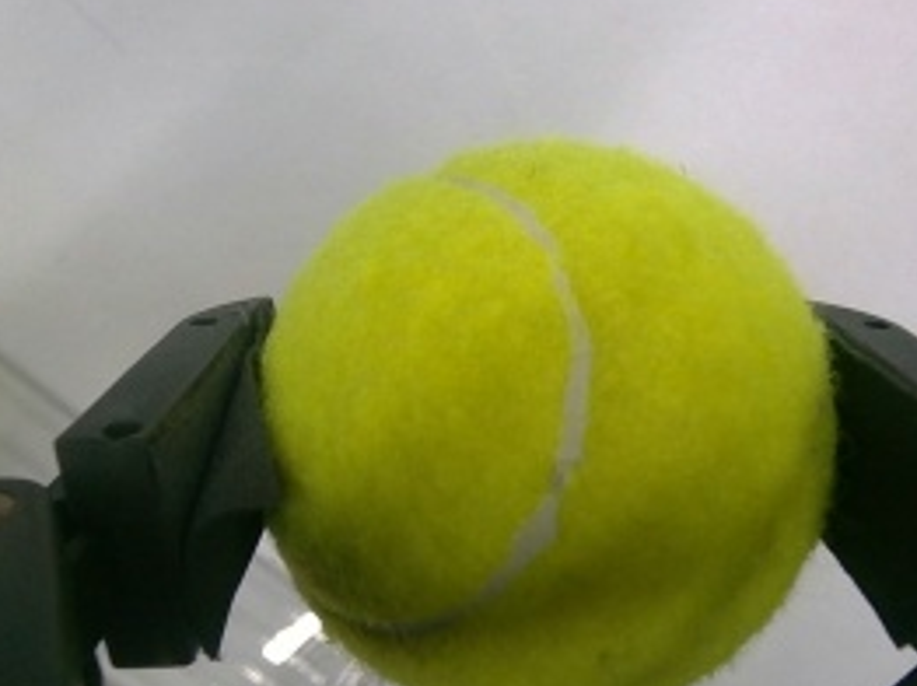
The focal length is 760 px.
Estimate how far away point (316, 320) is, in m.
0.087
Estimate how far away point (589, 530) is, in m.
0.072
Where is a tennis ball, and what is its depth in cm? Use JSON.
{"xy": [547, 397], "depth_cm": 7.3}
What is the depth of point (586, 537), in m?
0.072
